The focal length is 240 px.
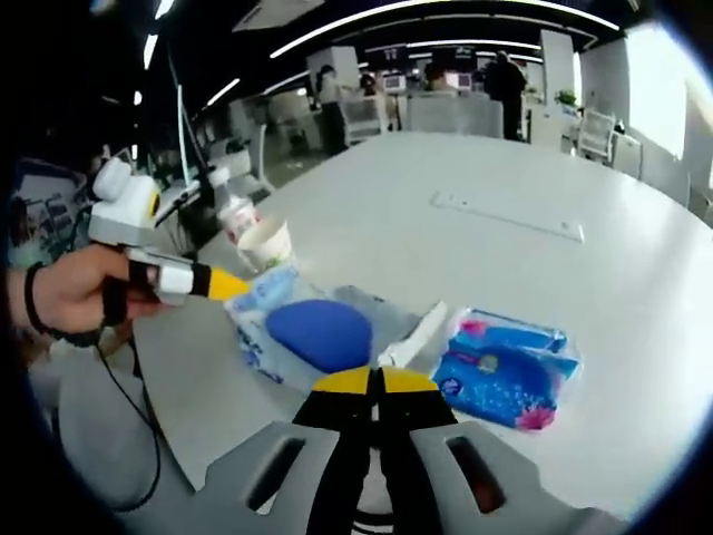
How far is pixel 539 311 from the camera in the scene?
0.213m

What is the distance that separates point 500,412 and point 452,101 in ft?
3.530

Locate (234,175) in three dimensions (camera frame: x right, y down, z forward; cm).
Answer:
(-108.1, -69.7, 162.3)

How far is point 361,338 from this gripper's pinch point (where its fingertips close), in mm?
41

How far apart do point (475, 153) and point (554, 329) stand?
0.592 metres

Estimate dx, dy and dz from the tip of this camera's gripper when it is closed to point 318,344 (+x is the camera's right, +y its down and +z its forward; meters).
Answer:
(-0.048, 0.008, 0.041)

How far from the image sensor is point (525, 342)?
0.181 m

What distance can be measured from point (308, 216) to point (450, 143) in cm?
57.3

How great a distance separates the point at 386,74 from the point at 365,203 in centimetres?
324.7

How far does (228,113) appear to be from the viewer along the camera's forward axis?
10.767ft

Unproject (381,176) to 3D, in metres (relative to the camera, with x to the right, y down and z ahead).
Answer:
(0.035, -0.208, 0.559)

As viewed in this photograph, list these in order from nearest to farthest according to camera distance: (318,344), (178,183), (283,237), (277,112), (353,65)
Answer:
(318,344), (283,237), (178,183), (353,65), (277,112)

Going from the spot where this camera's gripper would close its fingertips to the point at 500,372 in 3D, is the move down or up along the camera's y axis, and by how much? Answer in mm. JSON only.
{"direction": "down", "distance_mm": 45}

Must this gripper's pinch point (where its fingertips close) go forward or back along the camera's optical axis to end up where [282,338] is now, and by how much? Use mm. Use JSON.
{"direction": "forward", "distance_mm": 55}

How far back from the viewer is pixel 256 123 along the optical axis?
3710 millimetres

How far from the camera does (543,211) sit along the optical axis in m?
0.347

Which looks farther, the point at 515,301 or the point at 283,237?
the point at 283,237

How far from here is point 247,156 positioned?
1.632m

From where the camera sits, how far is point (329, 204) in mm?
492

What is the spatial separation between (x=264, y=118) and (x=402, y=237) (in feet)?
15.848

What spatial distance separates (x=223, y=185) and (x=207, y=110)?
4.623 metres

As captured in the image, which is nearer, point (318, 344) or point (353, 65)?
point (318, 344)

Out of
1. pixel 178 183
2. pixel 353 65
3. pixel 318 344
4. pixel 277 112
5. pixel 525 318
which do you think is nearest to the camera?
pixel 318 344

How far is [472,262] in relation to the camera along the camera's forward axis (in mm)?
292

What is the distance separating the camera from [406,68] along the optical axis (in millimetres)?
2433

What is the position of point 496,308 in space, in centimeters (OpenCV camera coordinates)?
(14.4, 5.3, 23.3)

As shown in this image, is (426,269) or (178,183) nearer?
(426,269)
